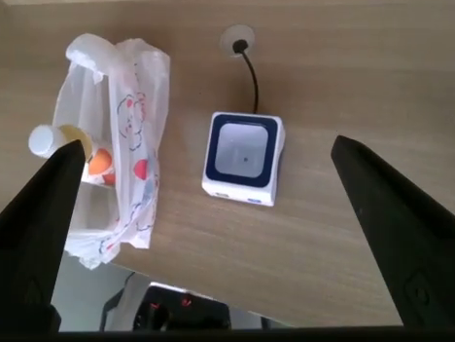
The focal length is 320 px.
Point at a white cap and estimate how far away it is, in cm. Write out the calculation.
Pixel: (47, 140)
Endpoints: (31, 151), (58, 129)
Size in the image = √((58 - 31)² + (151 - 129)²) = 35 px
Physical size ≈ 4.2 cm
Depth = focal length · physical size / size in the image = 320 · 4.2 / 35 = 38.4 cm
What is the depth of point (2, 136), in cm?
63.7
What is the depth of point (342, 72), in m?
0.441
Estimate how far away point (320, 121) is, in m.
0.436
